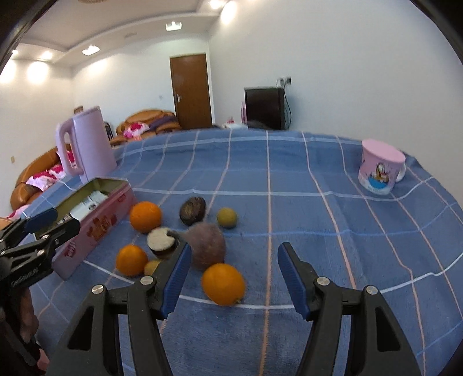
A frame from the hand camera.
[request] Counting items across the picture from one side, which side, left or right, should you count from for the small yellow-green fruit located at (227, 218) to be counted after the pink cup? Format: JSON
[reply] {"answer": "right"}
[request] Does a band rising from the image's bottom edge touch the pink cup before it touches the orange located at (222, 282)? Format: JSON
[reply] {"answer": "no"}
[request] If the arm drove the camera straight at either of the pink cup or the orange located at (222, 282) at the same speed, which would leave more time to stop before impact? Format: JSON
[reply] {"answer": "the pink cup"}
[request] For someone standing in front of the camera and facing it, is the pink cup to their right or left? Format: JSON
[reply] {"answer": "left"}
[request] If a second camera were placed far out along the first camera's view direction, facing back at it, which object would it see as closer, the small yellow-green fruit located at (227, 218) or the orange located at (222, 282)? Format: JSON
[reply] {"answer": "the small yellow-green fruit"}
